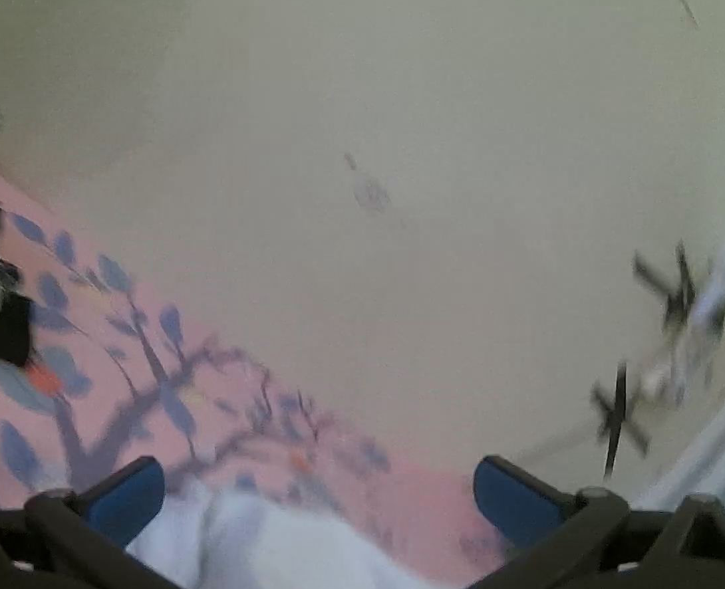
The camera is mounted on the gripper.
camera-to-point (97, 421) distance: 23.8 cm
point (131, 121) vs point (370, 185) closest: Point (131, 121)
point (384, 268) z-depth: 49.7 cm
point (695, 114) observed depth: 53.7 cm
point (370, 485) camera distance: 47.9 cm
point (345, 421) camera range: 54.4 cm
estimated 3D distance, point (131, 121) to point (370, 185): 22.8 cm
